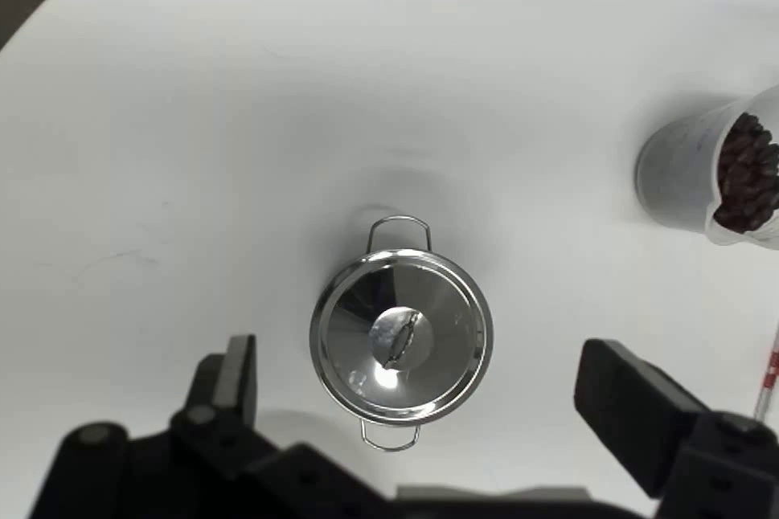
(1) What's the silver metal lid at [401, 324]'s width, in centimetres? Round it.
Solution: Close to 10 cm.
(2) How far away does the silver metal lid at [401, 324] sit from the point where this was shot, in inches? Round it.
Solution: Looks like 13 in.
